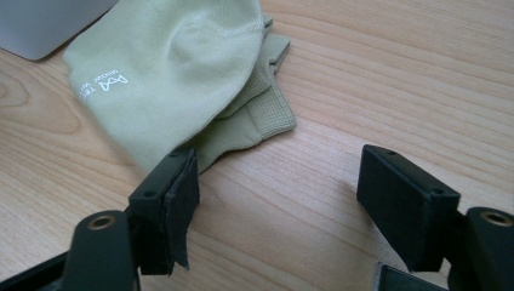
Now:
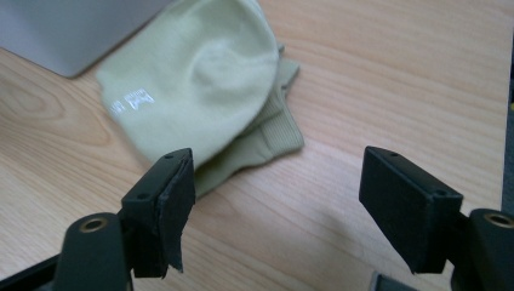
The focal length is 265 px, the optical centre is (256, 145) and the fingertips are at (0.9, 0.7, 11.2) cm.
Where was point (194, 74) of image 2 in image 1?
[172, 50]
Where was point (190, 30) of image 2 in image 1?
[167, 2]
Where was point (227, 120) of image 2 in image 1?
[207, 98]
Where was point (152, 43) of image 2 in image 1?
[124, 18]
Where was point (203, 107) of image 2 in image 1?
[181, 85]
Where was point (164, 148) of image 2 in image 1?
[137, 132]
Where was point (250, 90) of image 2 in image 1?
[233, 63]
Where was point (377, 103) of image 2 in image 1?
[376, 79]
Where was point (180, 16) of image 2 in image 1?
out of view
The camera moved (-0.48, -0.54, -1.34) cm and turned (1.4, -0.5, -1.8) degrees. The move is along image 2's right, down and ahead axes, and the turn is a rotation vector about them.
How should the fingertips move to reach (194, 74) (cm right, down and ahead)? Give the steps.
Same point in image 1: (172, 50)
Lens distortion: small
With the camera's turn undone = (172, 50) rotated by (-1.4, 0.5, 1.8) degrees = (178, 55)
Shift in y = 55 - 74 = -19 px
Pixels from centre = 55 - 145 = -90 px
Depth = (focal length * move down - pixels from centre * move ahead) / shift = (265 * (-0.54) - (-90) * (-1.34)) / (-19) = (-143.1 - 120.6) / (-19) = -263.7 / (-19) = 13.9 cm
Right of the camera = (x - centre x) * depth / focal length = (194 - 256) * 13.9 / 265 = -3.3 cm
Down from the camera = (y - centre y) * depth / focal length = (74 - 145) * 13.9 / 265 = -3.7 cm
Offset = (right, down, depth) - fingertips = (-3.3, -3.7, 13.9) - (0.9, 0.7, 11.2) = (-4.2, -4.4, 2.7) cm
Between the fingers? no
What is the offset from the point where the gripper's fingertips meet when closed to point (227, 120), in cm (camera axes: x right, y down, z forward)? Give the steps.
Same point in image 1: (207, 98)
Lens distortion: small
With the camera's turn undone = (207, 98) rotated by (-1.4, 0.5, 1.8) degrees = (211, 103)
Shift in y = 103 - 120 = -17 px
Pixels from centre = 103 - 145 = -42 px
Depth = (focal length * move down - pixels from centre * move ahead) / shift = (265 * (-0.54) - (-42) * (-1.34)) / (-17) = (-143.1 - 56.28) / (-17) = -199.38 / (-17) = 11.7 cm
Right of the camera = (x - centre x) * depth / focal length = (227 - 256) * 11.7 / 265 = -1.3 cm
Down from the camera = (y - centre y) * depth / focal length = (120 - 145) * 11.7 / 265 = -1.1 cm
Offset = (right, down, depth) - fingertips = (-1.3, -1.1, 11.7) - (0.9, 0.7, 11.2) = (-2.2, -1.8, 0.5) cm
Between the fingers? maybe
